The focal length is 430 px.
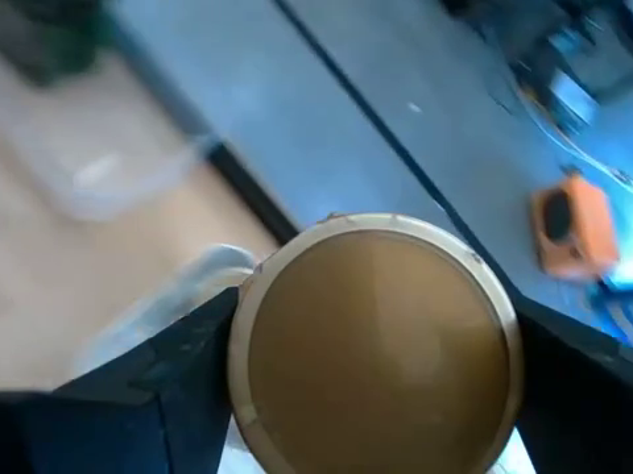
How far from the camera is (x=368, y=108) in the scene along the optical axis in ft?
6.044

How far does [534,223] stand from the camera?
85.05 inches

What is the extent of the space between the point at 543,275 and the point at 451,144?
0.789 m

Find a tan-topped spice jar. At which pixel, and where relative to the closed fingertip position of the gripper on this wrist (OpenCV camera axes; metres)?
[375, 345], offset (-0.002, 0.003, -0.025)

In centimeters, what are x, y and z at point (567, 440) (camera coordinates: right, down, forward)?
(4.5, 3.6, 7.4)

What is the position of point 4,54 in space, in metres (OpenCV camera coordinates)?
(-0.245, -0.144, 0.341)

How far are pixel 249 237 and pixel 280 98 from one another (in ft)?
4.282

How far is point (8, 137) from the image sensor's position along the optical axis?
34.4 cm

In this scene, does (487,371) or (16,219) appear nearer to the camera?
(487,371)

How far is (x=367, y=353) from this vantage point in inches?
3.28

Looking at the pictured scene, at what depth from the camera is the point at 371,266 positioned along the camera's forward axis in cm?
8.6

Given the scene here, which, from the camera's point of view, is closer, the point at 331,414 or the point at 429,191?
the point at 331,414

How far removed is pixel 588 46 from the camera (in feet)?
8.918

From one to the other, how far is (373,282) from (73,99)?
15.39 inches

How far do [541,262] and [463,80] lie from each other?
103.2 centimetres

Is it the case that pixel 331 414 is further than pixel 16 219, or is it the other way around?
pixel 16 219

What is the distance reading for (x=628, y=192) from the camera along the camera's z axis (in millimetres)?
2768

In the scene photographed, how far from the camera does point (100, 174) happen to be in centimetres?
36.9
